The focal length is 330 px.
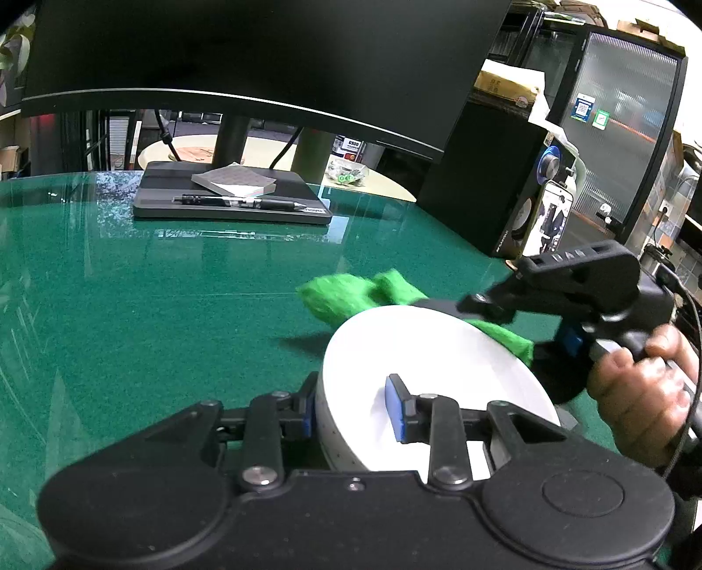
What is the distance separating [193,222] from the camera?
276mm

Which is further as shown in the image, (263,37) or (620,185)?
(620,185)

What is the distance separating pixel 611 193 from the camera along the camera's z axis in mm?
1201

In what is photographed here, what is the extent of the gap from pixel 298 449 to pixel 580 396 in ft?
0.844

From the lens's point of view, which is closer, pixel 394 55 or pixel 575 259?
pixel 575 259

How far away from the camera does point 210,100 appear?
0.243 m

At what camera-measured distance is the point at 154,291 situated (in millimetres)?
186

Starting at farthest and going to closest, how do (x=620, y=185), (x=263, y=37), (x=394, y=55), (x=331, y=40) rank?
(x=620, y=185) → (x=394, y=55) → (x=331, y=40) → (x=263, y=37)

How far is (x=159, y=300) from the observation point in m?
0.182

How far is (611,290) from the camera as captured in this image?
15.3cm

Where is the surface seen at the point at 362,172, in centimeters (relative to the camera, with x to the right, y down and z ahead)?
(1.5, -32.0, 74.9)

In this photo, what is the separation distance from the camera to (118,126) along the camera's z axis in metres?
1.808

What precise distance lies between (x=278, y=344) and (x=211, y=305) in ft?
0.174

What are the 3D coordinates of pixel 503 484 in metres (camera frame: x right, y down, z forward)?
(0.030, 0.036, 0.053)

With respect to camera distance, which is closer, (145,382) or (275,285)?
(145,382)

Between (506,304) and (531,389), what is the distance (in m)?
0.049

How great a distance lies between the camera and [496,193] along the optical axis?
17.67 inches

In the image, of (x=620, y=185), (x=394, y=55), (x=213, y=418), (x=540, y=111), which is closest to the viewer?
(x=213, y=418)

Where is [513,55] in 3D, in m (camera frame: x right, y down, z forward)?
(0.996, -1.566, 1.429)

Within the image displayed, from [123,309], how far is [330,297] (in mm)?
130

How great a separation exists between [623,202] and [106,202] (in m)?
1.866

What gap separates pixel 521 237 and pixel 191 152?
0.712 metres

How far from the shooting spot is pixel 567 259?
153 millimetres
